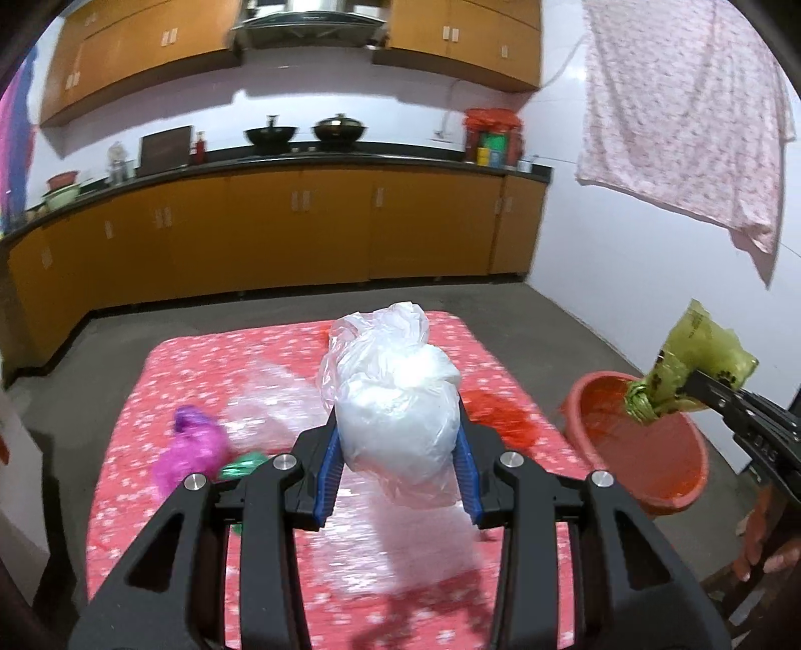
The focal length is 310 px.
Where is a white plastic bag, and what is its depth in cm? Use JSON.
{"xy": [393, 387], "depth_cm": 10.4}
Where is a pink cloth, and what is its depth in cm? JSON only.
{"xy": [201, 371], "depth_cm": 37.0}
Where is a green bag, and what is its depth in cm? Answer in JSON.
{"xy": [657, 389], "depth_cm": 16.7}
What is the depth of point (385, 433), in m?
0.093
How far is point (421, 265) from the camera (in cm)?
181.5
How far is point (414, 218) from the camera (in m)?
1.643
